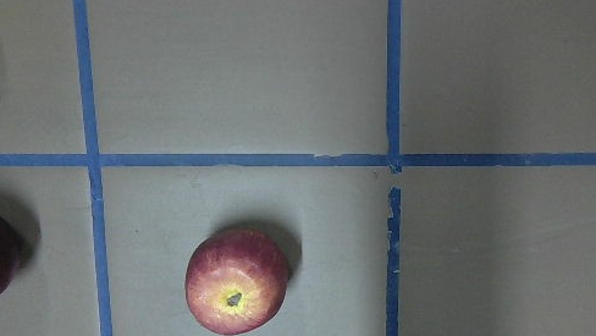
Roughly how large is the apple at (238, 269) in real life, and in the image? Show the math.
Real span ≈ 7.6 cm
Endpoints: (238, 229), (238, 334)
Span in pixels = 334 - 229 = 105 px
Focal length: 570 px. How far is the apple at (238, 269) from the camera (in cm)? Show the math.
Distance from the camera = focal length × real span / span in pixels = 570 × 7.6 / 105 = 41.3 cm
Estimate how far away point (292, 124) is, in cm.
43.8
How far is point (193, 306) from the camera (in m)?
0.41
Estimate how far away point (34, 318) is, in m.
0.48
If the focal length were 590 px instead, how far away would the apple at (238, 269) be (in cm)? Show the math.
Distance from the camera = focal length × real span / span in pixels = 590 × 7.6 / 105 = 42.7 cm
